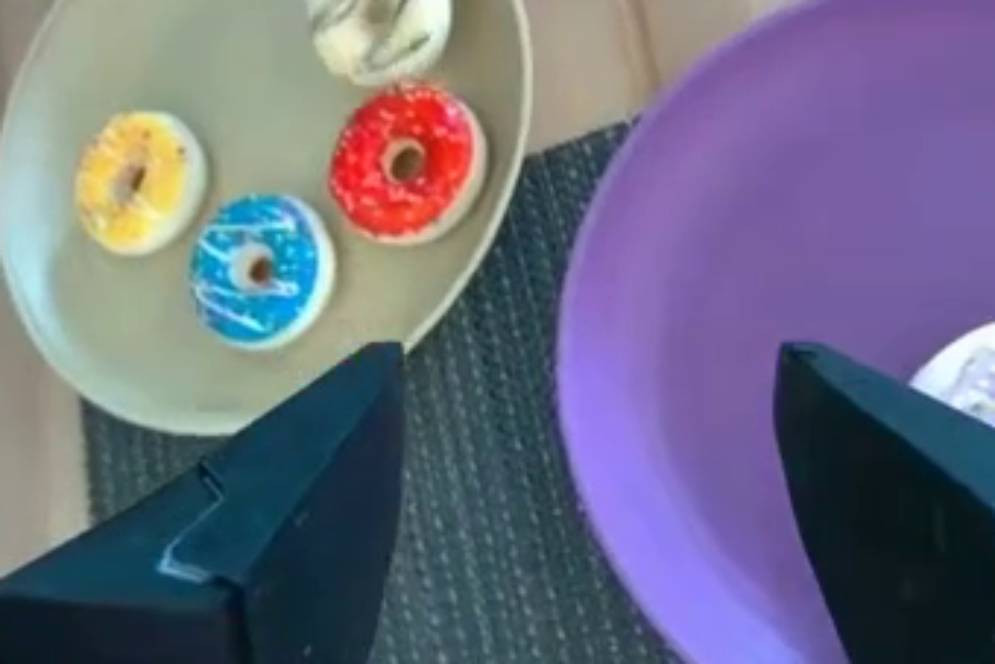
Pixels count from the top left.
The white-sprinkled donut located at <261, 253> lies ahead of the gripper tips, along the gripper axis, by 18.0 cm.
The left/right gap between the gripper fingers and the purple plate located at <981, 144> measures 11.1 cm right.
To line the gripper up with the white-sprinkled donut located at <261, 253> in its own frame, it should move 9.1 cm left and 5.3 cm down.
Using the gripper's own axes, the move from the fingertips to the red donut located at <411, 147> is 4.4 cm left, 2.1 cm down and 18.6 cm forward.
